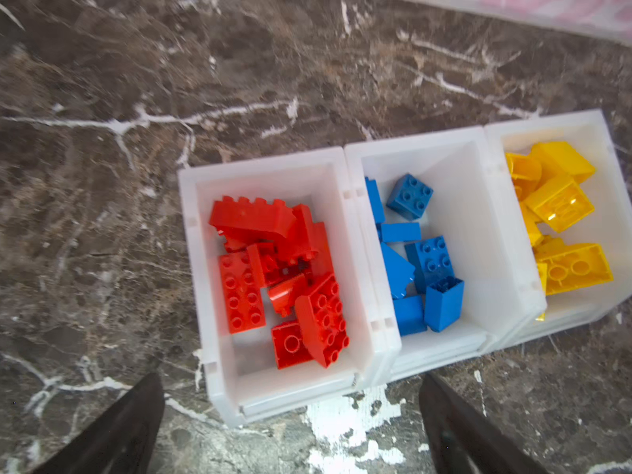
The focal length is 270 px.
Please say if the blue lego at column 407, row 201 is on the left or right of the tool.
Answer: Right
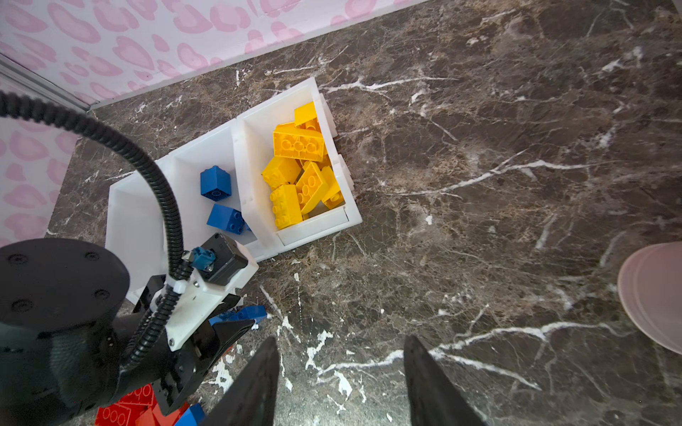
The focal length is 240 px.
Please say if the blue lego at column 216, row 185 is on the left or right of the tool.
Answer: Left
